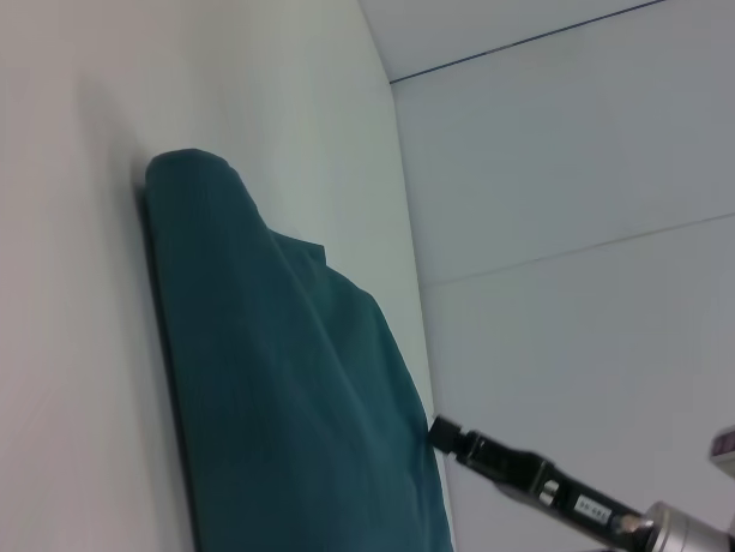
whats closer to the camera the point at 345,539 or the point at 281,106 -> the point at 345,539
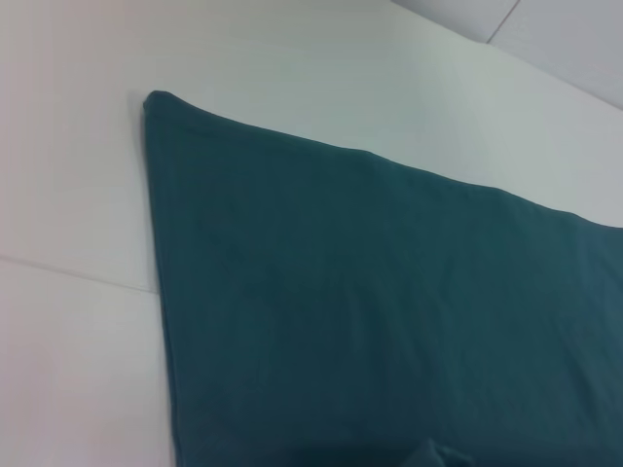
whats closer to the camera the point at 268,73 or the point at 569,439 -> the point at 569,439
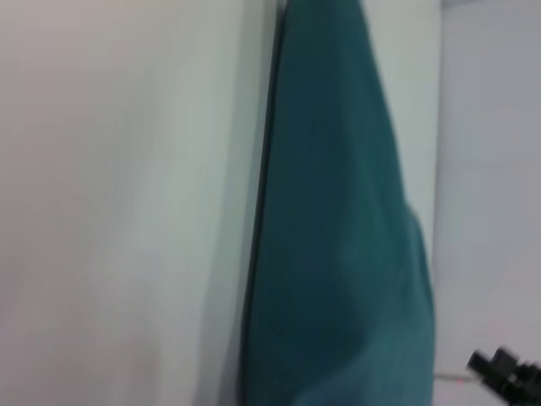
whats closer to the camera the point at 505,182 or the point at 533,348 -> the point at 533,348
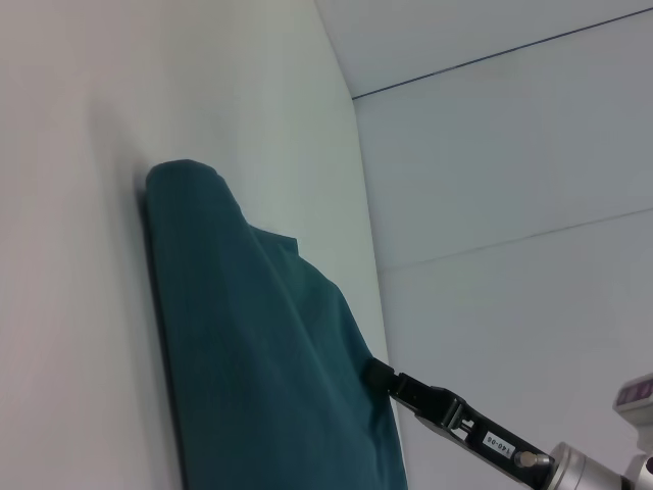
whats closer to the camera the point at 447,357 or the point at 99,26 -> the point at 99,26
